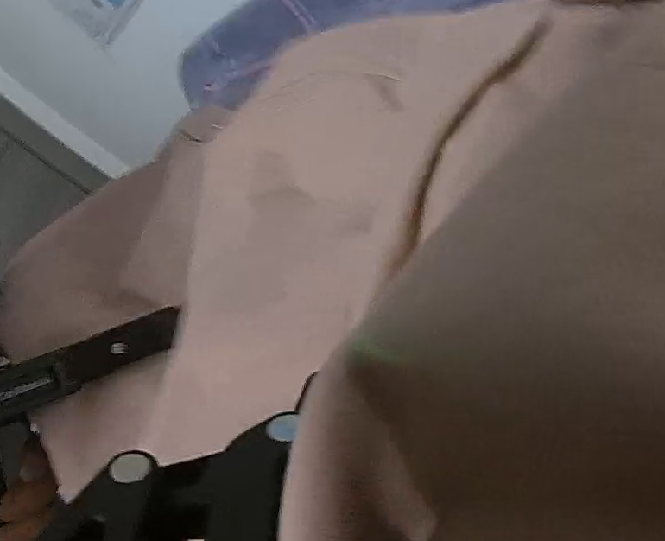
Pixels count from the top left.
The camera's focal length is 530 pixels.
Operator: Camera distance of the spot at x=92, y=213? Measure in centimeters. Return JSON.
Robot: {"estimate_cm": 30.2}
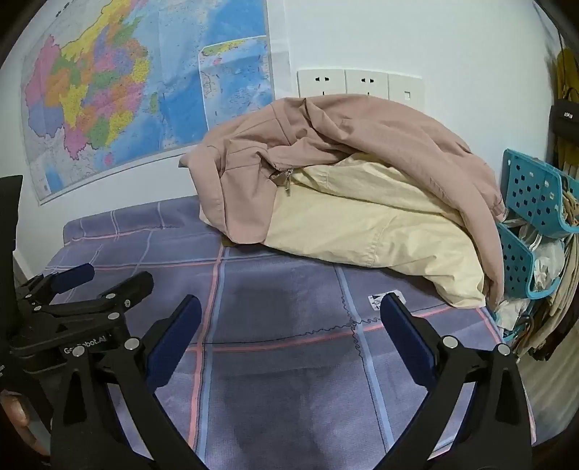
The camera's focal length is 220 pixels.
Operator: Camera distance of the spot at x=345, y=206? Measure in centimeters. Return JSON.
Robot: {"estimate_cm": 27.3}
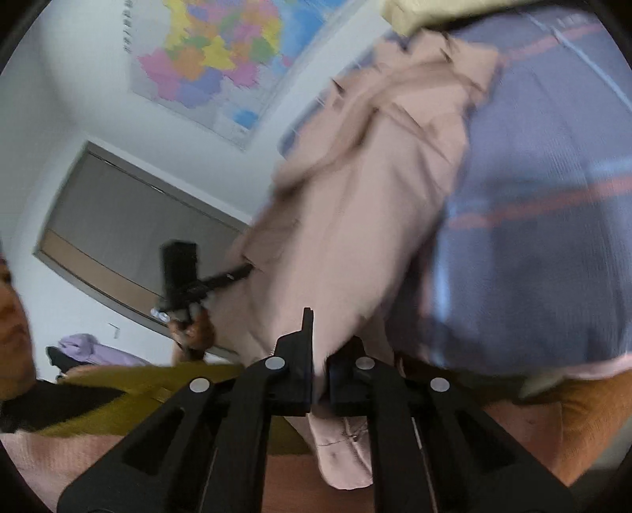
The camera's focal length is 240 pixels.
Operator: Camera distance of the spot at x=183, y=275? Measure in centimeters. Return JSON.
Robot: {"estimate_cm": 37.9}
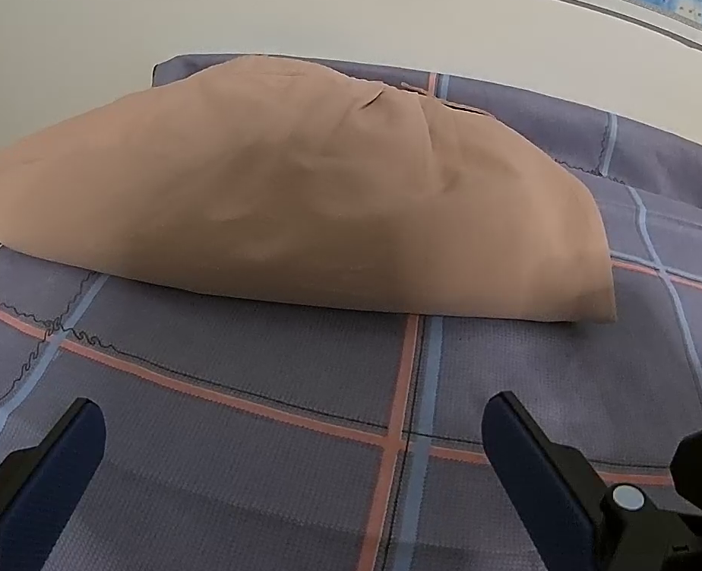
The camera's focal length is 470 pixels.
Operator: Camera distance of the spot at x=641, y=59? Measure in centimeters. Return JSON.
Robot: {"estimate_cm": 31.4}
